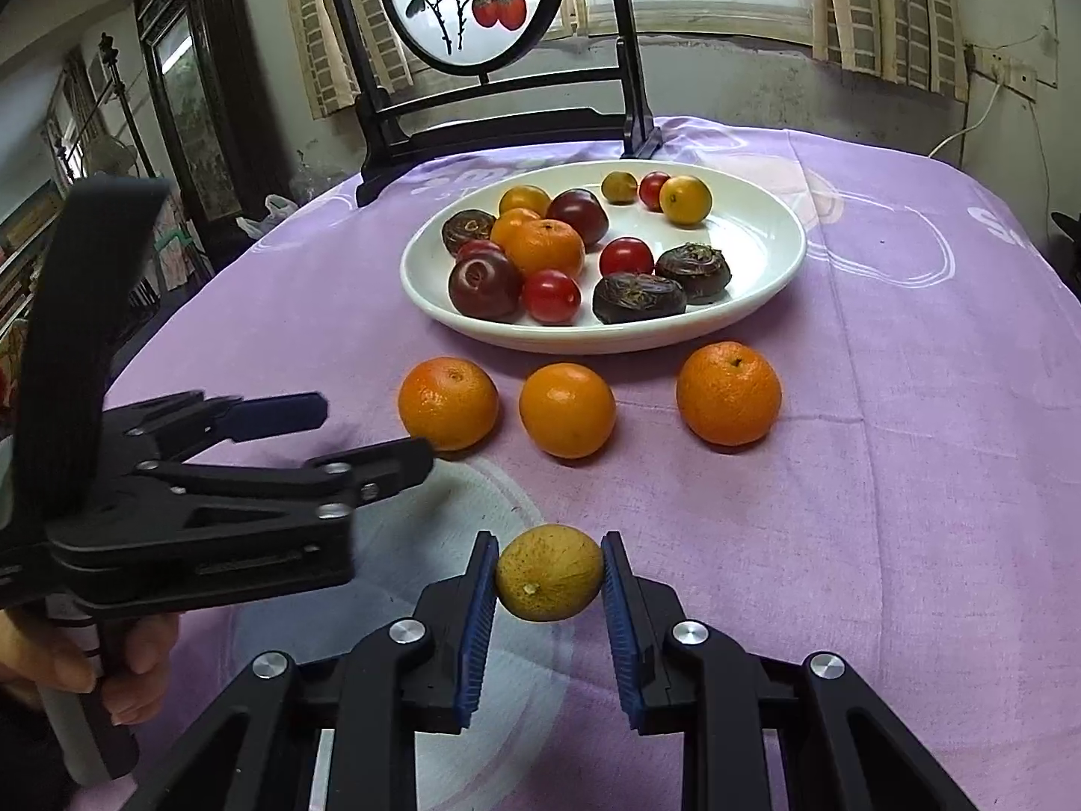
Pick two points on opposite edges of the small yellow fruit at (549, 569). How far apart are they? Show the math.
Actual size ≈ 2.5 cm
Edges: (549, 523), (549, 622)
Size in pixels = 622 - 523 = 99 px
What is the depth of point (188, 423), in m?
0.140
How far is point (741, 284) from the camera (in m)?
0.237
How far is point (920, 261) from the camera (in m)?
0.233
